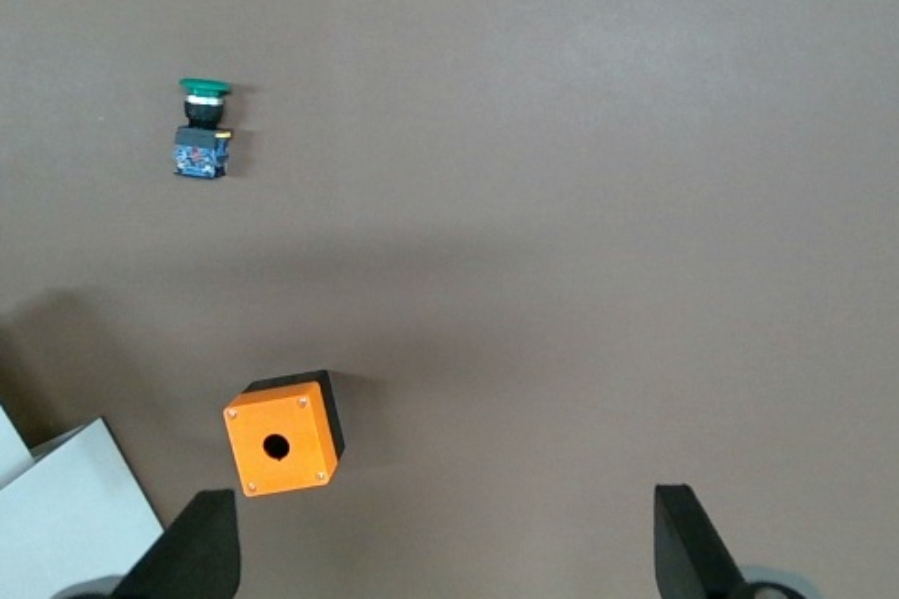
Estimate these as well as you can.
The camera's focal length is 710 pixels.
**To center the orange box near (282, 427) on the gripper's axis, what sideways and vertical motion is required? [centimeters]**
left by 15.4; down by 13.8

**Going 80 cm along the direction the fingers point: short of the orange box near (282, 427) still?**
No.

